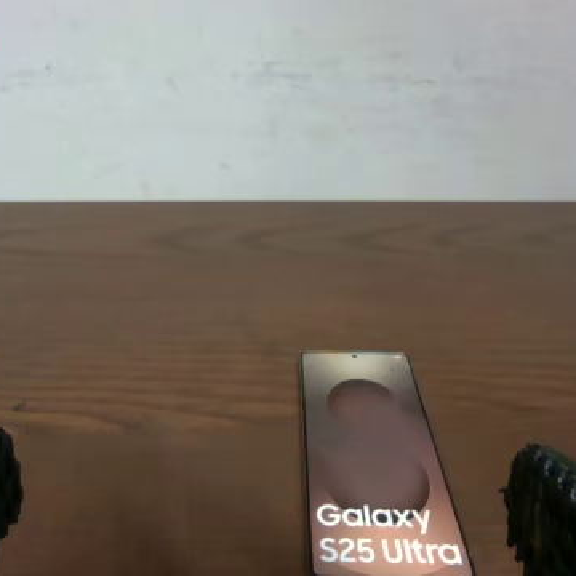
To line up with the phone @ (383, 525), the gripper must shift right.
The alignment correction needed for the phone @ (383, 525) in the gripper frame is 6.0 cm to the right and 14.6 cm down.
